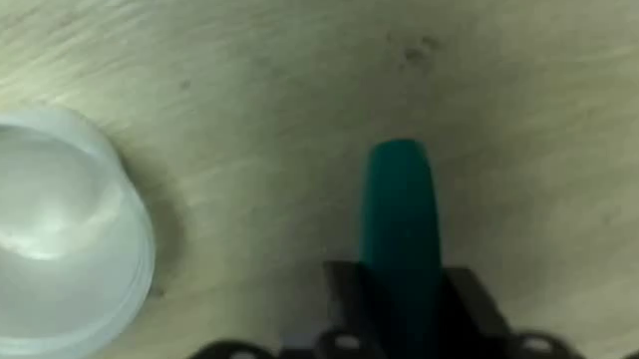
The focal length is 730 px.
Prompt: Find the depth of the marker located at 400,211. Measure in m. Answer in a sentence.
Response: I'd say 0.162 m.

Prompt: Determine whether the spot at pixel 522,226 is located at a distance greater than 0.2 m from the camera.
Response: yes

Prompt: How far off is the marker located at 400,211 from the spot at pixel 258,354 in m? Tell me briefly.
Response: Around 0.056 m.

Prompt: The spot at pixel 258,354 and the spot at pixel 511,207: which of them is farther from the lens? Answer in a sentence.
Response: The spot at pixel 511,207 is the more distant one.

